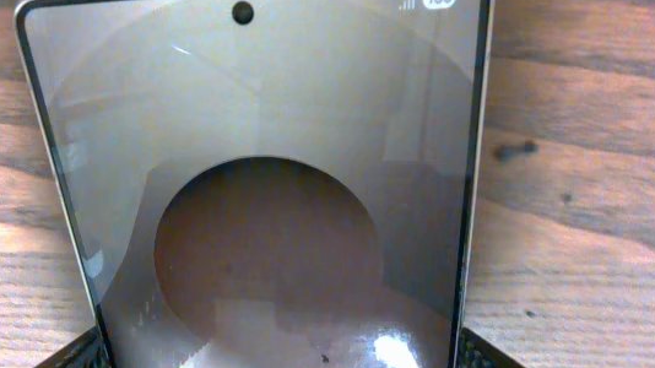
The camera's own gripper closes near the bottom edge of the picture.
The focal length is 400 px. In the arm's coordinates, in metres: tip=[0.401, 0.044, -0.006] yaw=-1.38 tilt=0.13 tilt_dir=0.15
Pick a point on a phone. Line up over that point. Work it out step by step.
Phone: pixel (260, 114)
Spot straight below the gripper: (288, 347)
Gap right in the picture ≈ -0.006 m
Gap up in the picture ≈ 0.055 m
Picture right, in the arm's axes = (cos(yaw), sin(yaw)) = (cos(-1.38), sin(-1.38)) = (0.190, -0.982)
Picture up, in the arm's axes = (-sin(yaw), cos(yaw)) = (0.982, 0.190)
Move = gap right × picture right + gap up × picture up = -0.006 × (0.190, -0.982) + 0.055 × (0.982, 0.190) = (0.053, 0.016) m
Goal = tip + move = (0.401, 0.044) + (0.053, 0.016) = (0.454, 0.060) m
Length of the move = √(0.053² + 0.016²) = 0.055 m
Lined up before the move (within 0.02 m)? 0.055 ≥ 0.02, so no
